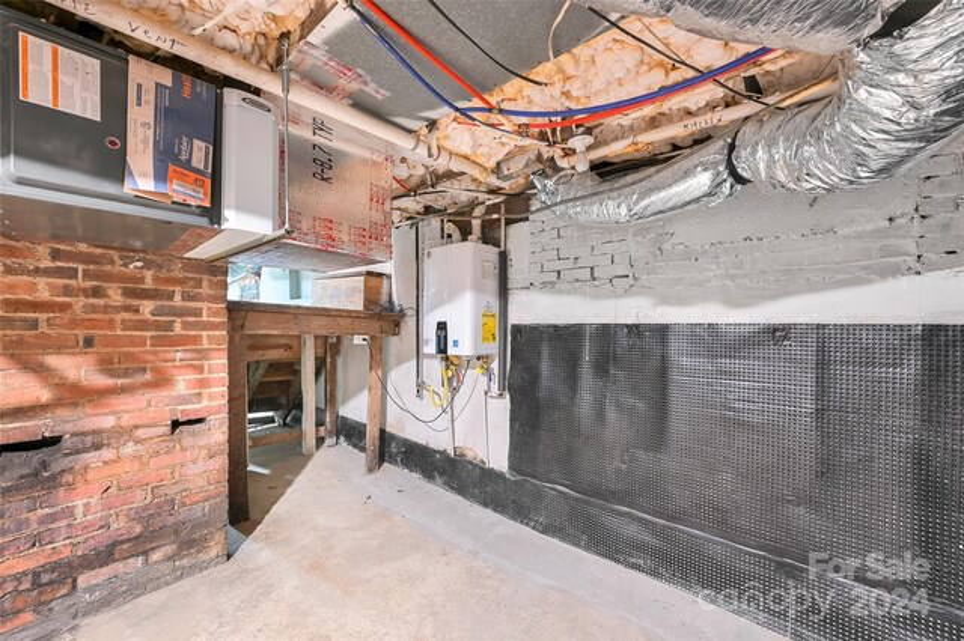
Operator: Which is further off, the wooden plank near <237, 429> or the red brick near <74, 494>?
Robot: the wooden plank
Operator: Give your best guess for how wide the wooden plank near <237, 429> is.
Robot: 0.09 m
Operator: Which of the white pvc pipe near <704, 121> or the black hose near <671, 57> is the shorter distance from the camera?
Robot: the black hose
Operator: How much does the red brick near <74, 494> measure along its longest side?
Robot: 0.24 m
